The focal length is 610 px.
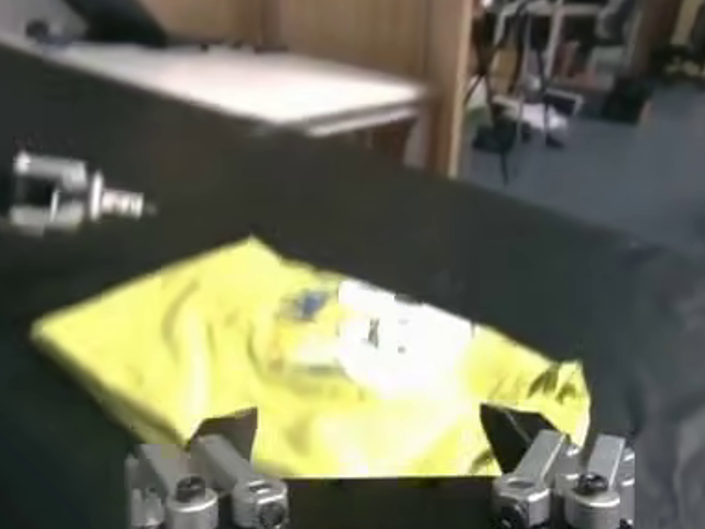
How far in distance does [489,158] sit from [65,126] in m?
3.171

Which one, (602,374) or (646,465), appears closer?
(646,465)

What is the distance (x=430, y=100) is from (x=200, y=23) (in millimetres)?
1296

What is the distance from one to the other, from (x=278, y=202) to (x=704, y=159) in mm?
4098

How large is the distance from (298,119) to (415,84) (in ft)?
1.332

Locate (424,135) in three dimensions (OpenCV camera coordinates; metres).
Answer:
(0.169, -0.301, 1.442)

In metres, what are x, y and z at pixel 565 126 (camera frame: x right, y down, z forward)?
(1.581, -1.022, 4.572)

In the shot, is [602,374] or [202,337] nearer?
[202,337]

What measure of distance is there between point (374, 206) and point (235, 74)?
33.81 inches

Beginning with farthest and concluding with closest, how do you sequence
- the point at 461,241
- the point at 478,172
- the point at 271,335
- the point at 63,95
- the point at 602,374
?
the point at 478,172
the point at 63,95
the point at 461,241
the point at 602,374
the point at 271,335

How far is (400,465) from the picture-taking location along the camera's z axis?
0.920 ft

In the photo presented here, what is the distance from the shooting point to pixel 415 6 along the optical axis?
1.654m

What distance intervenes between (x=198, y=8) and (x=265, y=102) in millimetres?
1362

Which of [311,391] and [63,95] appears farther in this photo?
[63,95]

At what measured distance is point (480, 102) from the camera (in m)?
4.476

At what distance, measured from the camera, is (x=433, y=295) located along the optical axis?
0.492m

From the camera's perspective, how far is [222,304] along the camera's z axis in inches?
15.48

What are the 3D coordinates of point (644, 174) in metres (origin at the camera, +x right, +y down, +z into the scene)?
(1.723, -0.527, 3.621)

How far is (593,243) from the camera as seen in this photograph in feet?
1.969

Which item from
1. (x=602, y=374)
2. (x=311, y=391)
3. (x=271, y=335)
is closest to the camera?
(x=311, y=391)

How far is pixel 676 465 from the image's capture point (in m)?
0.333

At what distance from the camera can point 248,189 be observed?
688 millimetres

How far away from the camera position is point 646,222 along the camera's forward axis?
115.95 inches
